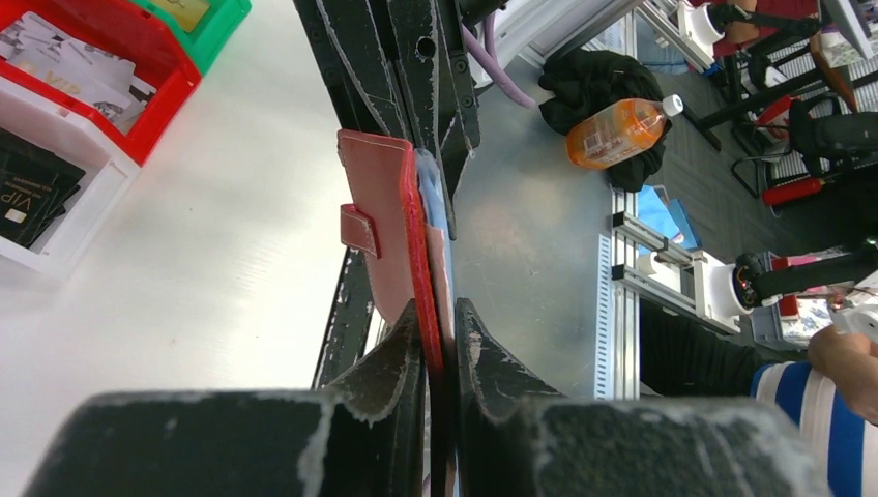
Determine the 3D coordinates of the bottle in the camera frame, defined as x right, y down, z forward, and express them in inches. (11.6, -7.9, 29.8)
